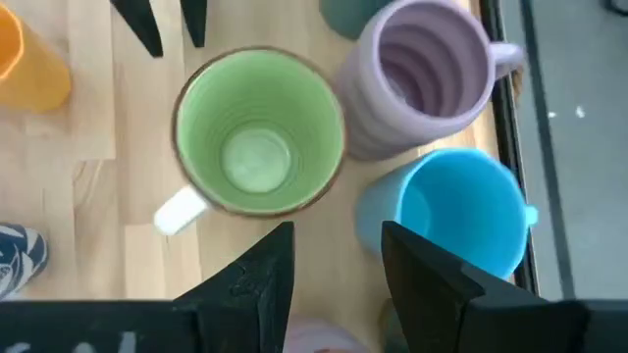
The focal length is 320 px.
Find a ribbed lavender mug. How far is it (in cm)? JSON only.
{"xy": [424, 65], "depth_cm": 22.3}
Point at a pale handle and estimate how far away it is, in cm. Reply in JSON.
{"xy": [506, 53], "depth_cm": 20.2}
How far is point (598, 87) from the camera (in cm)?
163.7
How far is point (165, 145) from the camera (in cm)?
38.9
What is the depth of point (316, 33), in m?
0.285
